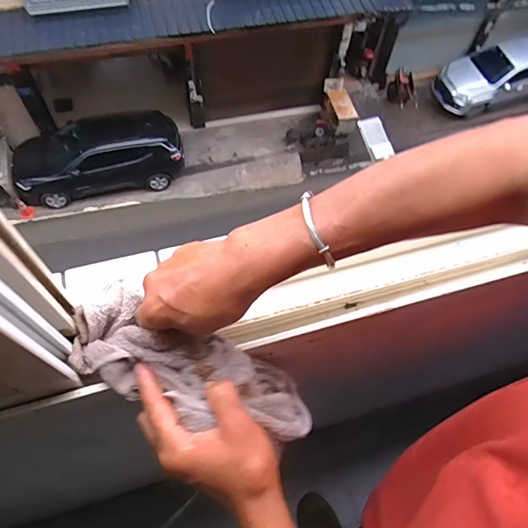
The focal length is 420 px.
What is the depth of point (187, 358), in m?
0.350
